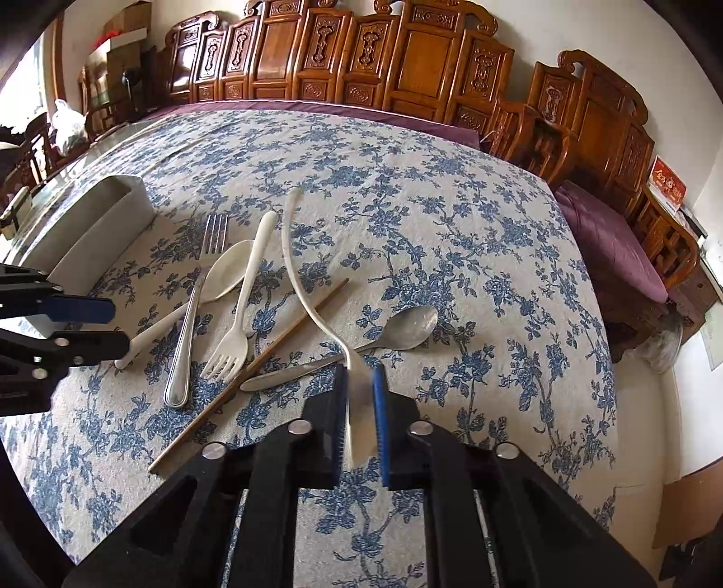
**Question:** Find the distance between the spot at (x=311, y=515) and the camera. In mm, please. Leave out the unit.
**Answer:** 124

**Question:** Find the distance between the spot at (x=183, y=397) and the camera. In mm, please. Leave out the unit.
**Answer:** 152

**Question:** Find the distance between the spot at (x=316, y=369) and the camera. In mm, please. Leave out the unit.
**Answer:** 180

